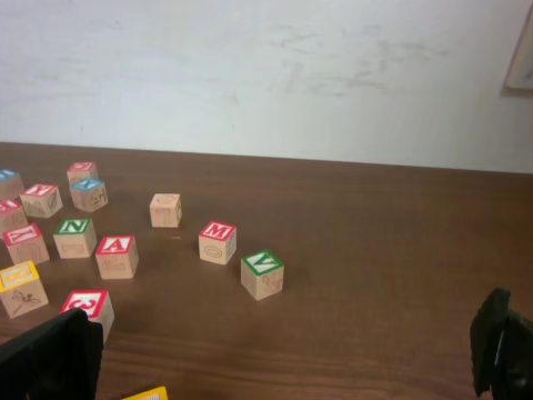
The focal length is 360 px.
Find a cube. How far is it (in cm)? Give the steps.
Pixel: (18, 283)
Opposite edges: (11, 267), (29, 310)
Size in pixels = sqrt((29 - 11)^2 + (310 - 267)^2) = 47 px
Physical size ≈ 4.1 cm
Distance = focal length * physical size / size in pixels = 360 * 4.1 / 47 = 31.4 cm
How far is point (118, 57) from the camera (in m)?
0.568
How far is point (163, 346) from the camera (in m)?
0.288
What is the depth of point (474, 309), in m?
0.339
